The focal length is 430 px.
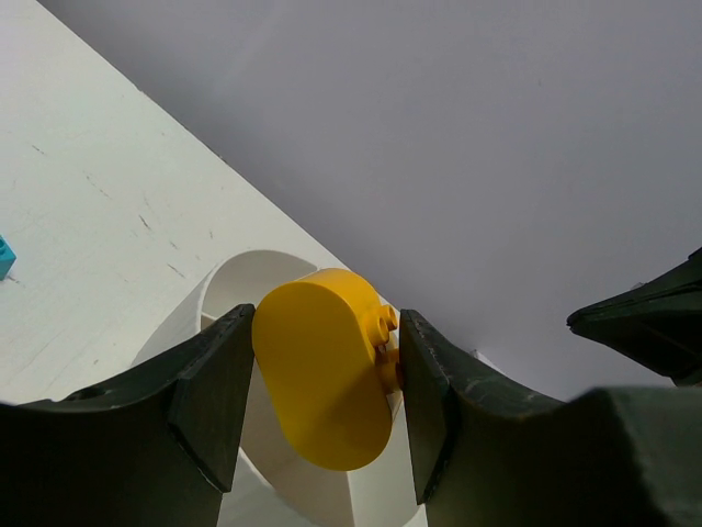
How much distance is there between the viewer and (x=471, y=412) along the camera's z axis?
0.212 feet

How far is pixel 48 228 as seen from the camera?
0.255 meters

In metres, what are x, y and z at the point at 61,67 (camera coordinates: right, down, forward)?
(-0.236, -0.168, 0.358)

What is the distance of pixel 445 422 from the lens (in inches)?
3.15

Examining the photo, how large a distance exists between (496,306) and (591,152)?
23.4 cm

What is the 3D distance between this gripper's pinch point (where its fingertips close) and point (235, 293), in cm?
10.4

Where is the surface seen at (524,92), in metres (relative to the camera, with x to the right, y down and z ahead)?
(0.198, -0.190, 0.465)

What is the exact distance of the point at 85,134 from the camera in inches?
12.94

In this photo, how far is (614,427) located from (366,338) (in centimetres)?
10.0

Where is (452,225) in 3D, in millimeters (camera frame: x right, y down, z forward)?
(140, -54, 549)

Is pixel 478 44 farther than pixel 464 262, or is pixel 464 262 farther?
pixel 464 262

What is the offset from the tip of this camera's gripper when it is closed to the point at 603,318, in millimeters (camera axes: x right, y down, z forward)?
(159, 13, 102)

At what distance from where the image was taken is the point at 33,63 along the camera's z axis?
0.335 metres

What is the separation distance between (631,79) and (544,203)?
15.4 cm

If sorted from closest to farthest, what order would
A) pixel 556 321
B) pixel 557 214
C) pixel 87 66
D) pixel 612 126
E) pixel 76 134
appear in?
1. pixel 76 134
2. pixel 87 66
3. pixel 612 126
4. pixel 557 214
5. pixel 556 321

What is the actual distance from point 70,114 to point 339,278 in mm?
305

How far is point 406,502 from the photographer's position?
20.6 cm

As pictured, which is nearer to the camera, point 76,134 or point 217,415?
point 217,415

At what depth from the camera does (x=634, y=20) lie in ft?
1.393

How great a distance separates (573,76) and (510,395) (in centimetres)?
49.1

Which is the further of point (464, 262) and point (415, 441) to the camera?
point (464, 262)

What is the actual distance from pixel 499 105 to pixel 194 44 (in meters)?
0.337

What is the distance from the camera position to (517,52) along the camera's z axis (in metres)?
0.445

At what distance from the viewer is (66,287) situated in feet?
0.789

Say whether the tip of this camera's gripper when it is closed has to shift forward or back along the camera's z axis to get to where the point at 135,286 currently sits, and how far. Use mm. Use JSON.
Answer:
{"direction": "forward", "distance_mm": 127}

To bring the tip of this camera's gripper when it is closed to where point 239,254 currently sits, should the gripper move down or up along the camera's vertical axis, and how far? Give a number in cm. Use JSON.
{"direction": "up", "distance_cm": 2.3}

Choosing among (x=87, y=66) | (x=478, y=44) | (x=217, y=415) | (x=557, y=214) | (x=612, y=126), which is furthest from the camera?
(x=557, y=214)
